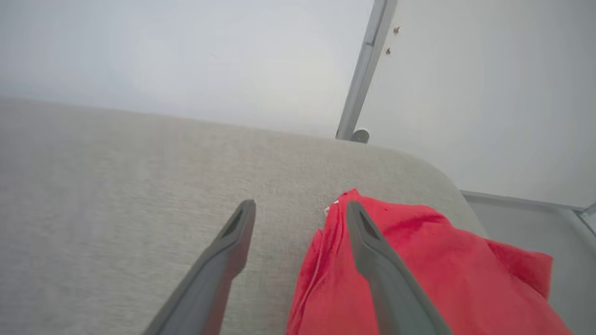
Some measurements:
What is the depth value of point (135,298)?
Roughly 15.4 cm from the viewpoint.
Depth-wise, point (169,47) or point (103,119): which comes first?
It looks like point (103,119) is nearer.
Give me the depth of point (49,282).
Point (49,282) sits about 15.0 cm away.
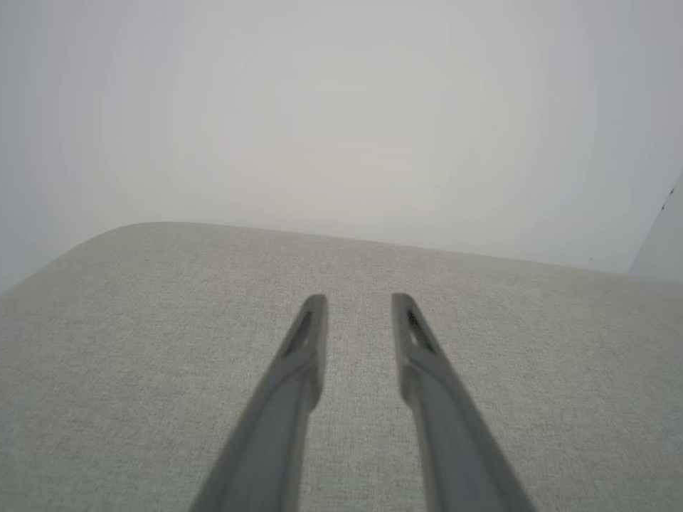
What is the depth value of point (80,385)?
Roughly 25.9 cm from the viewpoint.
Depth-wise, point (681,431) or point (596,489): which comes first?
It looks like point (596,489) is nearer.
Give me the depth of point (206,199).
Point (206,199) sits about 68.7 cm away.
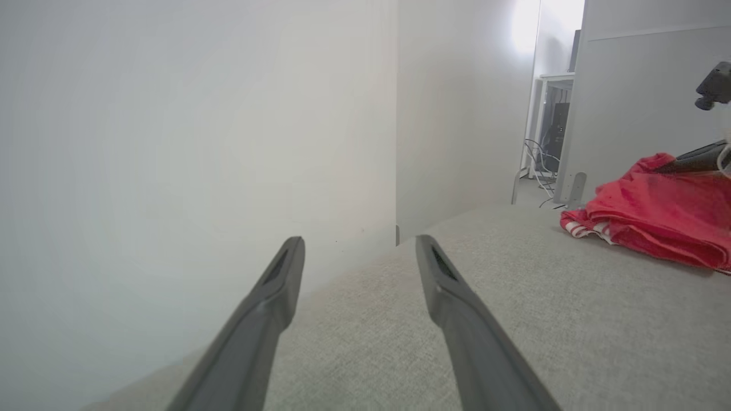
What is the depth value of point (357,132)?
Roughly 45.1 cm from the viewpoint.
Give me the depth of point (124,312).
Point (124,312) sits about 27.0 cm away.
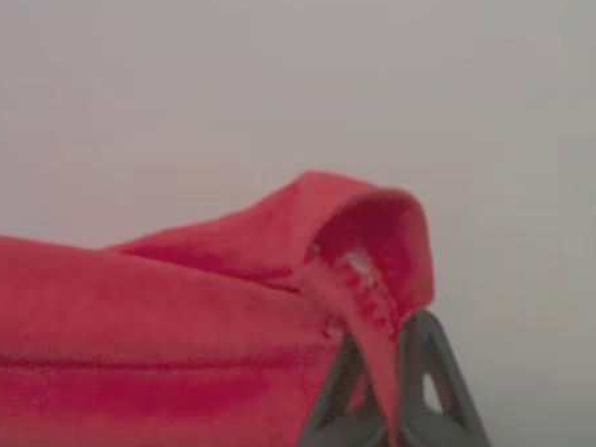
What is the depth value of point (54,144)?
Roughly 35.8 cm from the viewpoint.
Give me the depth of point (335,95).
Point (335,95) sits about 31.2 cm away.
